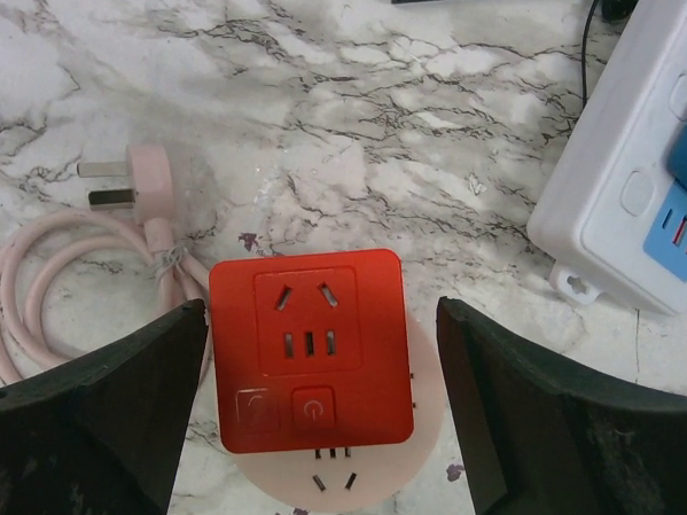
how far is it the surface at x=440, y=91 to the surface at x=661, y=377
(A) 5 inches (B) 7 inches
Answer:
(B)
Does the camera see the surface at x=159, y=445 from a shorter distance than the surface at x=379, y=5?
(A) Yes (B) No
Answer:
(A)
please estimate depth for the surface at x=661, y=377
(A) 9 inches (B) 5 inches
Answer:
(A)
